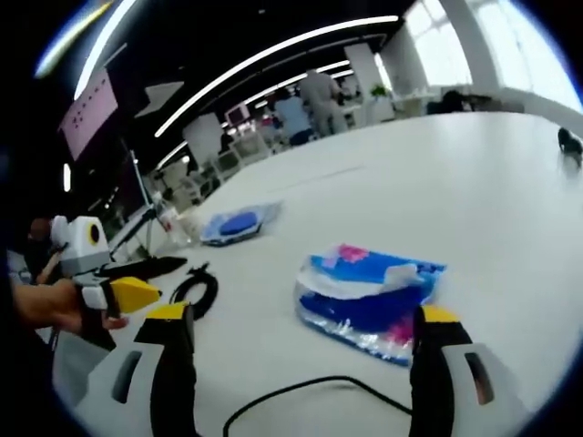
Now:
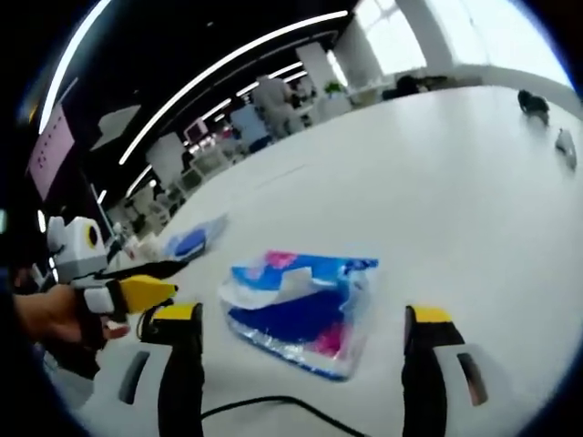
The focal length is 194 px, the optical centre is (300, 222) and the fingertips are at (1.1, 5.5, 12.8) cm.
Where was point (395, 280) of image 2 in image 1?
[457, 286]
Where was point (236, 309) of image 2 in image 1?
[313, 296]
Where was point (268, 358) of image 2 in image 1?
[340, 346]
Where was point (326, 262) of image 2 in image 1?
[398, 262]
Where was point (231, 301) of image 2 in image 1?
[312, 288]
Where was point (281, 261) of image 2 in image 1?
[352, 256]
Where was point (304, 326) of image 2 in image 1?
[380, 318]
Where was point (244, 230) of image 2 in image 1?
[299, 220]
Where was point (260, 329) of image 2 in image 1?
[334, 318]
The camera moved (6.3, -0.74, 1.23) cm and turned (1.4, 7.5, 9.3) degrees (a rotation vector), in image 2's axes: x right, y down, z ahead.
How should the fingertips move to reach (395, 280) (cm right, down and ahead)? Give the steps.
In image 1: (457, 286)
Lens distortion: too large to triangulate
Estimated depth ≈ 14.7 cm
Right of the camera ≈ 8.2 cm
Down from the camera ≈ 5.1 cm
Offset = (right, down, depth) − fingertips = (8.2, 5.1, 14.7) − (1.1, 5.5, 12.8) = (7.1, -0.4, 1.9) cm
Between the fingers? no
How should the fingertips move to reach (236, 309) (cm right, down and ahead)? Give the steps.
In image 1: (313, 296)
Lens distortion: too large to triangulate
Estimated depth ≈ 17.4 cm
Right of the camera ≈ -6.5 cm
Down from the camera ≈ 8.8 cm
Offset = (right, down, depth) − fingertips = (-6.5, 8.8, 17.4) − (1.1, 5.5, 12.8) = (-7.6, 3.3, 4.6) cm
Between the fingers? no
